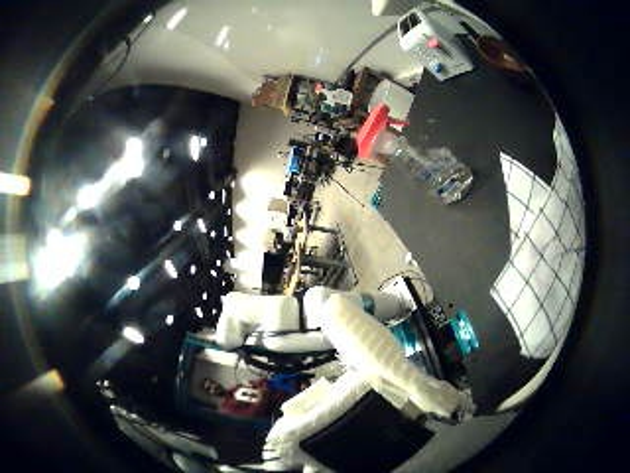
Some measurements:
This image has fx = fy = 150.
Guess how far the point at (325, 225) is from the lens. A rough figure will do.
I'd say 3.6 m.
What distance is the point at (335, 231) from the camera at? A rough figure will do.
Estimated at 2.7 m.
Which one is closer to the lens, the point at (245, 138) or the point at (258, 269), in this image?
The point at (245, 138) is closest.
So how far away from us is the point at (186, 298) in this picture? A rough figure will do.
3.5 m, roughly.
What's the depth to the point at (241, 207)? A rough figure will do.
The depth is 5.8 m.
Let me know whether the point at (227, 202) is farther from the camera than 3 m. True or false?
True.
